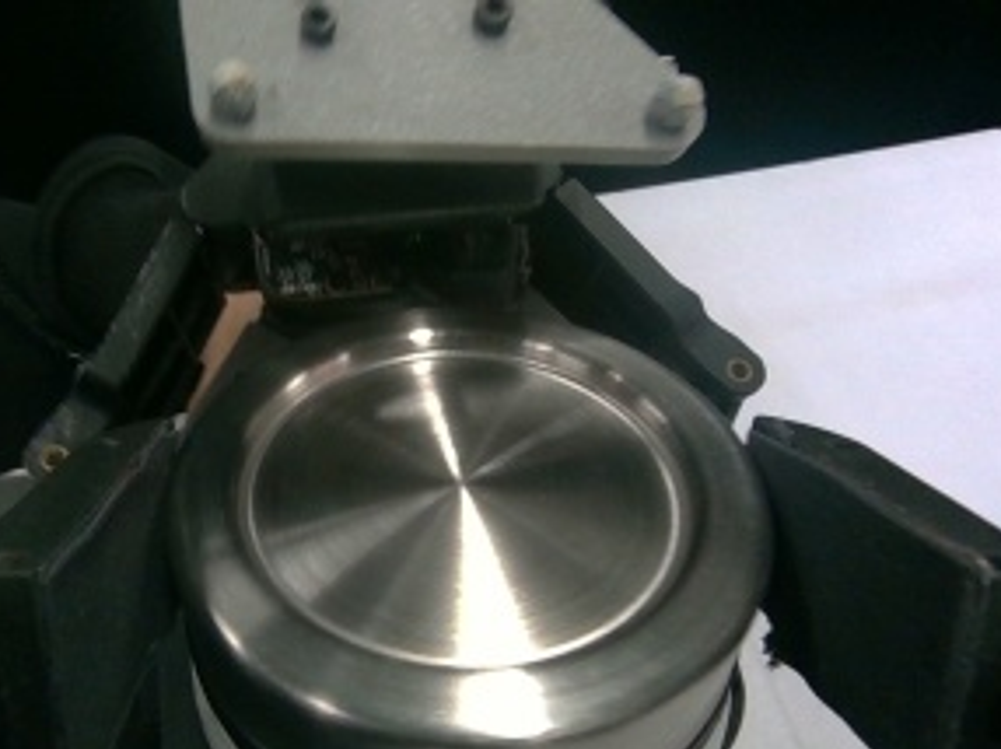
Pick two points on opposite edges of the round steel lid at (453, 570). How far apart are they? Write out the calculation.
Real size ≈ 5.9 cm
Opposite edges: (176, 558), (760, 585)
Size in pixels = √((760 − 176)² + (585 − 558)²) = 585 px
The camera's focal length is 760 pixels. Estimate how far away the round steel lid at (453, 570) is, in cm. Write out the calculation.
Distance from the camera = focal length × real size ÷ size in pixels = 760 × 5.9 ÷ 585 = 7.7 cm
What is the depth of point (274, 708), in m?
0.069
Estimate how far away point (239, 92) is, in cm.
8.6
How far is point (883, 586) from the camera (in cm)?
7.2
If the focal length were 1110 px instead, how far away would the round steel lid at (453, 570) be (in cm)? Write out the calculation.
Distance from the camera = focal length × real size ÷ size in pixels = 1110 × 5.9 ÷ 585 = 11.2 cm
